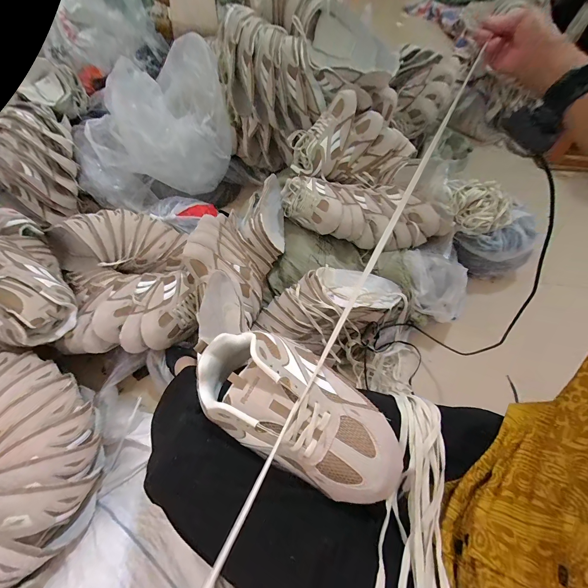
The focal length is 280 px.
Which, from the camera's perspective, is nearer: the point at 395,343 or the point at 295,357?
the point at 295,357

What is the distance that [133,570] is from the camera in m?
0.46

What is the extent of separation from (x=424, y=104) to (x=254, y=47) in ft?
1.91

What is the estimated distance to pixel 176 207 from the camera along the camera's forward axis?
89.4cm

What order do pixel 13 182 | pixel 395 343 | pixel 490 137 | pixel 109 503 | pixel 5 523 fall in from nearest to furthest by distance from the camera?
pixel 5 523 → pixel 109 503 → pixel 395 343 → pixel 13 182 → pixel 490 137

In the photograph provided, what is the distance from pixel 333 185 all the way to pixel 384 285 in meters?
0.33

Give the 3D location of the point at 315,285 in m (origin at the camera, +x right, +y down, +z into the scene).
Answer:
(0.051, -0.021, 0.669)

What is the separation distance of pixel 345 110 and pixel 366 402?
77.5 centimetres

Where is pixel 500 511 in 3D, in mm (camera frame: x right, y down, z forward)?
(192, 203, 259)

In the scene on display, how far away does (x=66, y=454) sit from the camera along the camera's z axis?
494 millimetres

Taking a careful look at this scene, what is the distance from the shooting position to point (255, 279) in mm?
675

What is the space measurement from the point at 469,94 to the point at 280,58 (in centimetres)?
101.7

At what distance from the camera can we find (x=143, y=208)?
3.155 ft

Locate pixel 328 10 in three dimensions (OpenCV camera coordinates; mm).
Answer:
(98, -802, 786)

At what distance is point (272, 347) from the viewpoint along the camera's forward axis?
35.3 centimetres

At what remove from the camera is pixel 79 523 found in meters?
0.48

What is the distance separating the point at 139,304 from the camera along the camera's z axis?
2.096 ft

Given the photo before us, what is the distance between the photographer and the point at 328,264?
2.588ft

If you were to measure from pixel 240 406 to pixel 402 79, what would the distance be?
1.29 meters

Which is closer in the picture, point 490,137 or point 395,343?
point 395,343

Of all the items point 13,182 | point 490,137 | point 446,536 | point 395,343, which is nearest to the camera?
point 446,536

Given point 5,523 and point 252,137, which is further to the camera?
point 252,137

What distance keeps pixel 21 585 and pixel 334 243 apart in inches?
34.56
